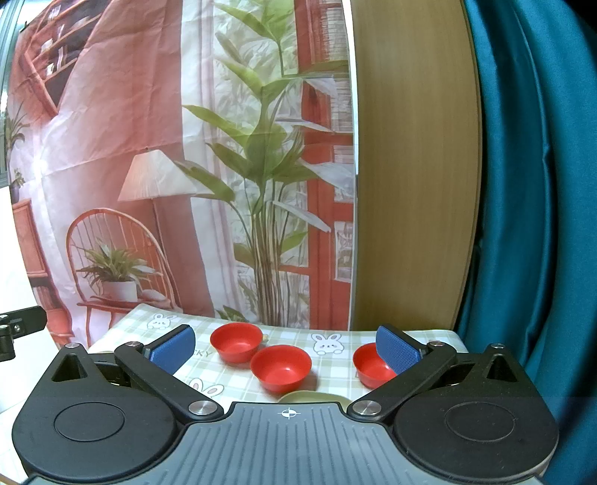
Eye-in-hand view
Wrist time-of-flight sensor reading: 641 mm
Input: In this picture, how far from the camera is the checked tablecloth near 336,336 in inches?
Output: roughly 27.0 inches
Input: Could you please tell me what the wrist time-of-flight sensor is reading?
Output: The wrist time-of-flight sensor is reading 641 mm.
Input: Measure the straight-line distance from point 158,88 to the checked tablecloth near 336,336. I need it in inches.
Output: roughly 30.4 inches
Input: What's nearer the camera in this picture, point 158,88 or point 208,259?
Output: point 158,88
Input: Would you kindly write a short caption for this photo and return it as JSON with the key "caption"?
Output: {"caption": "A robot gripper facing a table with red bowls, in front of a printed backdrop and a teal curtain"}
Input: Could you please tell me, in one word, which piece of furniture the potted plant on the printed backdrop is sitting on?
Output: Chair
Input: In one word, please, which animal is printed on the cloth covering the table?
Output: Rabbit
